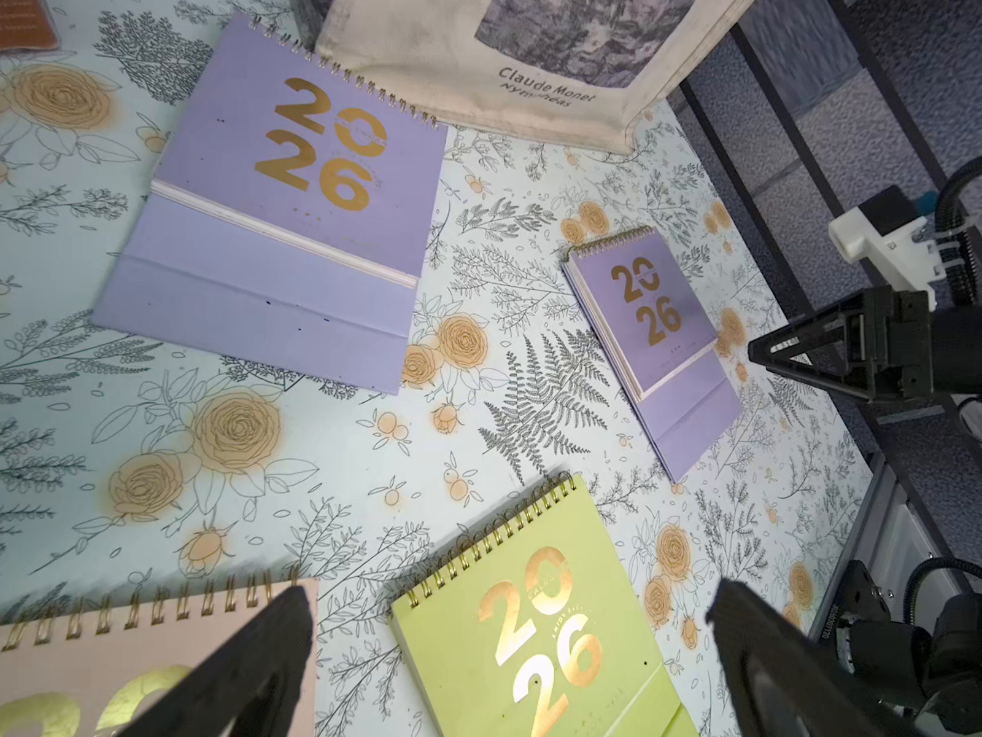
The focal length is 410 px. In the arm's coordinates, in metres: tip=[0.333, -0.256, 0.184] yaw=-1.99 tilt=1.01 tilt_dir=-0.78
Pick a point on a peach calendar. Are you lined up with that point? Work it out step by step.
Peach calendar: pixel (41, 669)
Going straight down, the gripper lands at: (360, 585)
Gap right in the image ≈ -0.117 m
Gap up in the image ≈ -0.026 m
Image right, in the arm's axes = (cos(yaw), sin(yaw)) = (cos(-1.99), sin(-1.99)) = (-0.407, -0.913)
Image up, in the arm's axes = (-sin(yaw), cos(yaw)) = (0.913, -0.407)
Move = gap right × image right + gap up × image up = -0.117 × (-0.407, -0.913) + (-0.026) × (0.913, -0.407) = (0.024, 0.117) m
Goal = tip + move = (0.333, -0.256) + (0.024, 0.117) = (0.357, -0.139) m
Distance to move = √(0.024² + 0.117²) = 0.119 m
Lined up (within 0.02 m)? 0.119 ≥ 0.02, so no
